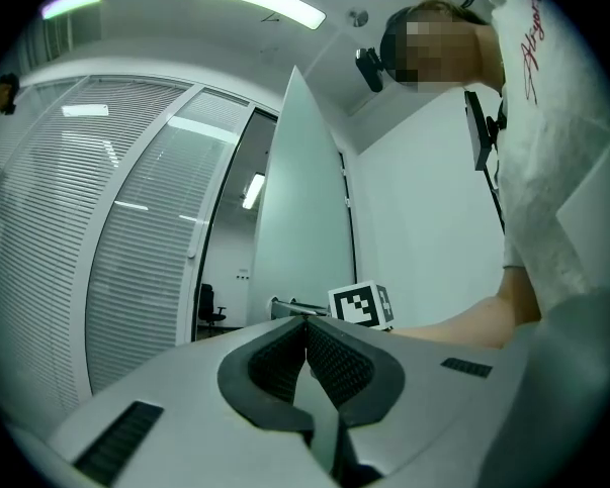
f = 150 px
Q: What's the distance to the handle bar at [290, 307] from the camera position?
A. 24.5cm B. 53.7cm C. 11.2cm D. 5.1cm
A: A. 24.5cm
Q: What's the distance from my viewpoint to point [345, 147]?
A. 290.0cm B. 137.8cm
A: B. 137.8cm
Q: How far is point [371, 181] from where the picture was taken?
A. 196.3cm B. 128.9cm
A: B. 128.9cm
